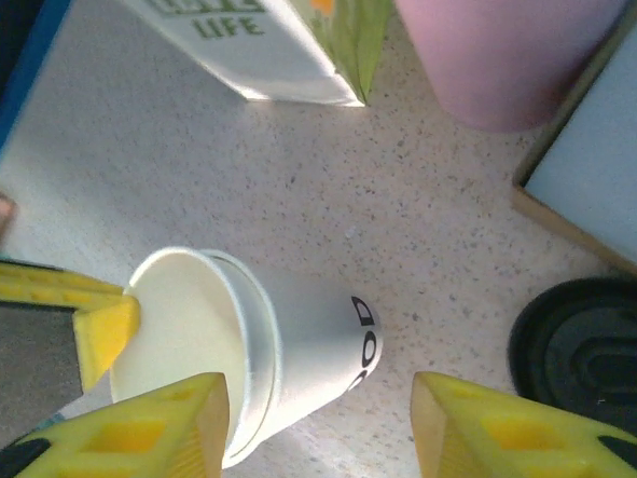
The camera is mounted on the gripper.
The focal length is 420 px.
Tell me the distance from the viewpoint to the lid at column 592, row 342. (in m) Number only.
0.202
Straight-line distance, pixel column 528, row 294 to the cup at column 280, row 346? (in m) Number only.
0.165
Tell me the distance from the camera to the cup at column 280, row 346. (in m) Number only.
0.153
